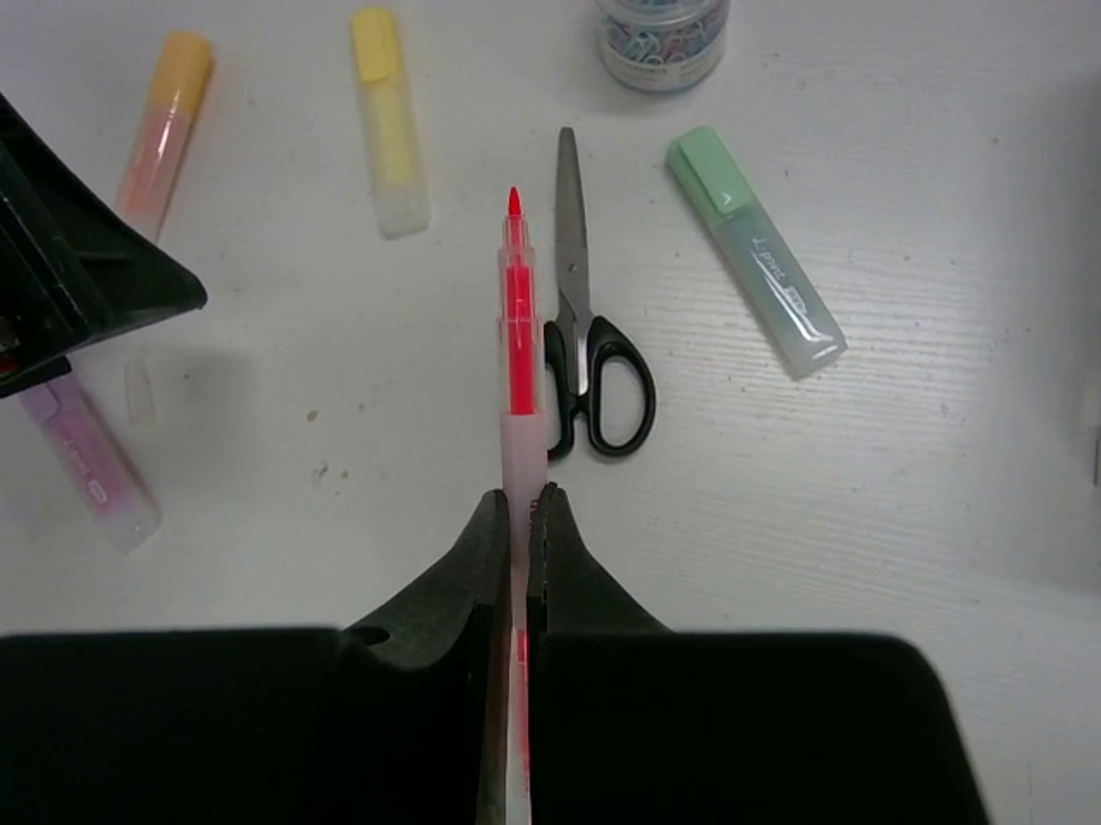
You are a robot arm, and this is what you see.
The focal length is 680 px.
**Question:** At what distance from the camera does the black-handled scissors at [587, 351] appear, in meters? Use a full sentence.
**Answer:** From where the picture was taken, the black-handled scissors at [587, 351] is about 0.292 meters away.

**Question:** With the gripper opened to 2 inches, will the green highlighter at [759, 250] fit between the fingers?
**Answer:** Yes

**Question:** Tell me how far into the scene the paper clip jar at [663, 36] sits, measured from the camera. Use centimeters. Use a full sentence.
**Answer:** Looking through the camera, the paper clip jar at [663, 36] is about 27.8 centimeters away.

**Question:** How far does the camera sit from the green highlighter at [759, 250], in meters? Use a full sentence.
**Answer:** The z-distance from the camera to the green highlighter at [759, 250] is 0.281 meters.

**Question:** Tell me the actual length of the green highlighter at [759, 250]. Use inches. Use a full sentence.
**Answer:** A ruler laid along the green highlighter at [759, 250] would read about 4.6 inches.

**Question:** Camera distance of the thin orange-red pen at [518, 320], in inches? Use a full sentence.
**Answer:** The z-distance from the camera to the thin orange-red pen at [518, 320] is 5.8 inches.

